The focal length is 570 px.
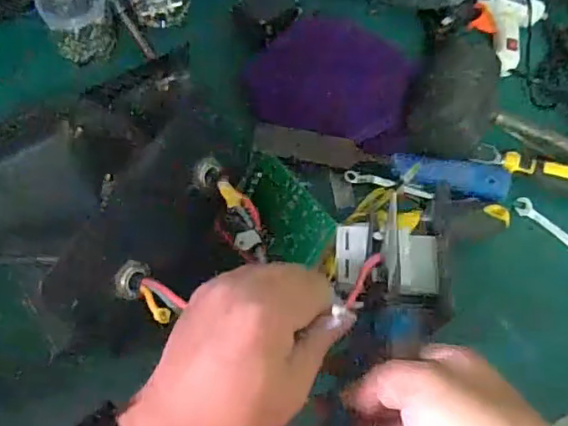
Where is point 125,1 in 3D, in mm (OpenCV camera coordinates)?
(-159, -212, 548)

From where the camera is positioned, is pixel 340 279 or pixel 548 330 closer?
pixel 340 279

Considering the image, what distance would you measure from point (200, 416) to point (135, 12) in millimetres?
430

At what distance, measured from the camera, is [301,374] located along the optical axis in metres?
0.28

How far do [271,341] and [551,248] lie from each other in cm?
34.6

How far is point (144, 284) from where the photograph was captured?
0.35 metres

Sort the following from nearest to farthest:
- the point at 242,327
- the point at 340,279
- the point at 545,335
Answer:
the point at 242,327 < the point at 340,279 < the point at 545,335

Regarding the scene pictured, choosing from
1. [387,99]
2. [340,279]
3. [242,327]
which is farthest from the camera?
[387,99]

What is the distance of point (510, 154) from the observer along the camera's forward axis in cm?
53.3

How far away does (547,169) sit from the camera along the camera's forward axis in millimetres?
522

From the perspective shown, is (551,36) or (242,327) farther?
(551,36)

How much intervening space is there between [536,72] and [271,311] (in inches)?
17.91

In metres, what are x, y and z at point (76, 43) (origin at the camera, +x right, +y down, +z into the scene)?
(-0.205, -0.167, 0.538)

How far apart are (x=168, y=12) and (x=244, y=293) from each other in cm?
39.3

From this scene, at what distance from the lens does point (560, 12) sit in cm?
60.1

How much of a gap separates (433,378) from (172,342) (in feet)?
0.42

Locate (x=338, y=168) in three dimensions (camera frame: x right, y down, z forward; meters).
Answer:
(0.049, -0.042, 0.531)

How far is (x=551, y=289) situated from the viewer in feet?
1.65

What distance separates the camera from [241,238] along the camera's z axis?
400 millimetres

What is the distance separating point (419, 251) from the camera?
1.141ft

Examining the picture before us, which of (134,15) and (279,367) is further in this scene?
(134,15)

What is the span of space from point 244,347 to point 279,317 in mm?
21

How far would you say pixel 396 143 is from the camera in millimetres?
529
